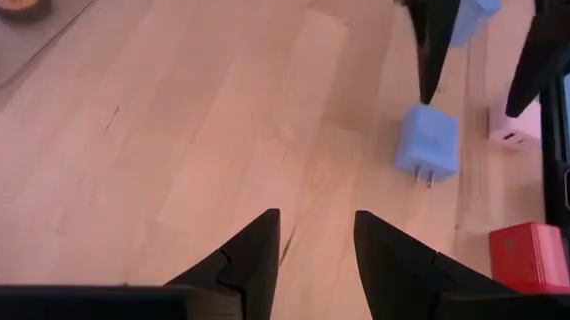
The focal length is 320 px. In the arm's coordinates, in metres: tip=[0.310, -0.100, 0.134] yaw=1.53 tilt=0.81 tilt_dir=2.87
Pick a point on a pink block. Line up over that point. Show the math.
Pink block: pixel (512, 132)
Spot straight below the gripper: (256, 273)
Error right in the image ≈ 0.238 m
Error up in the image ≈ 0.131 m
Image right, in the arm's axes = (cos(yaw), sin(yaw)) = (cos(1.53), sin(1.53)) = (0.041, 0.999)
Image up, in the arm's axes = (-sin(yaw), cos(yaw)) = (-0.999, 0.041)
Move = error right · image right + error up · image up = 0.238 · (0.041, 0.999) + 0.131 · (-0.999, 0.041) = (-0.121, 0.243) m
Goal = tip + move = (0.310, -0.100) + (-0.121, 0.243) = (0.189, 0.143) m
Distance to move = √((-0.121)² + 0.243²) = 0.271 m
Lined up before moving (within 0.02 m)? 0.271 ≥ 0.02, so no
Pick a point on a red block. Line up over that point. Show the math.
Red block: pixel (528, 256)
Spot straight below the gripper: (256, 273)
Error right in the image ≈ 0.198 m
Error up in the image ≈ 0.011 m
Image right, in the arm's axes = (cos(yaw), sin(yaw)) = (cos(1.53), sin(1.53)) = (0.041, 0.999)
Image up, in the arm's axes = (-sin(yaw), cos(yaw)) = (-0.999, 0.041)
Move = error right · image right + error up · image up = 0.198 · (0.041, 0.999) + 0.011 · (-0.999, 0.041) = (-0.003, 0.198) m
Goal = tip + move = (0.310, -0.100) + (-0.003, 0.198) = (0.307, 0.098) m
Distance to move = √((-0.003)² + 0.198²) = 0.198 m
Lined up before moving (within 0.02 m)? 0.198 ≥ 0.02, so no
